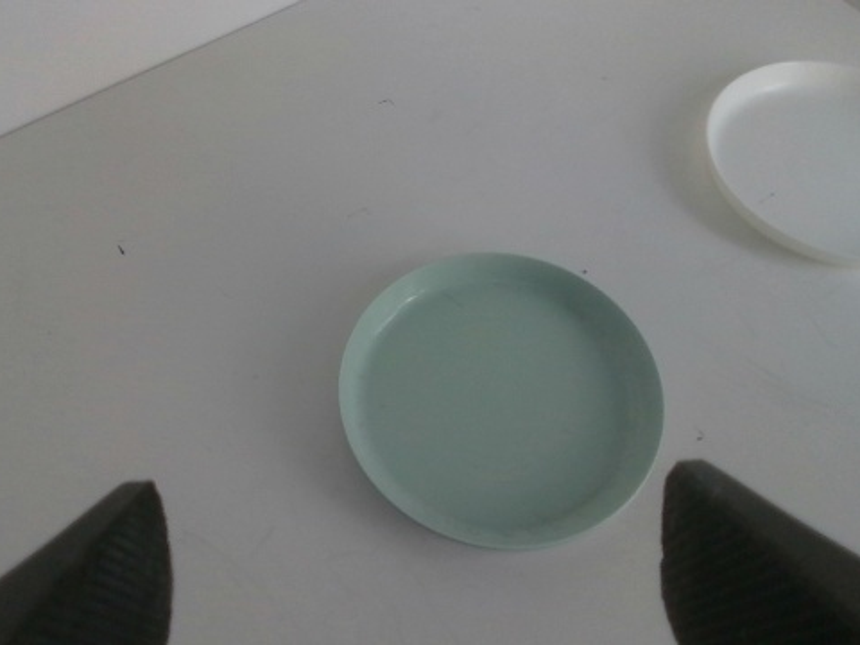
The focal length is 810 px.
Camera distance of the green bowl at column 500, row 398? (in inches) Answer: 20.0 in
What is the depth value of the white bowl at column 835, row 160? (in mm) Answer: 619 mm
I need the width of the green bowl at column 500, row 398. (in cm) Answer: 18.9 cm
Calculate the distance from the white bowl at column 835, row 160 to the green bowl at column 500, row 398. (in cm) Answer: 33.7 cm
